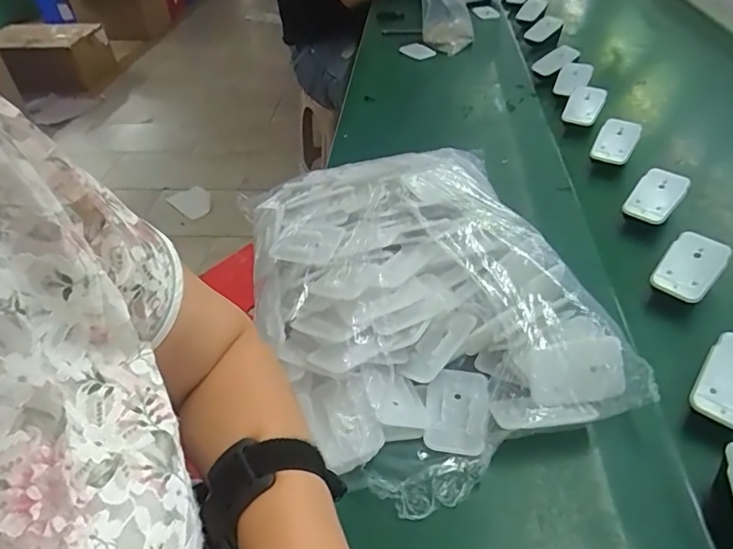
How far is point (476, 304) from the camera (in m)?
0.40
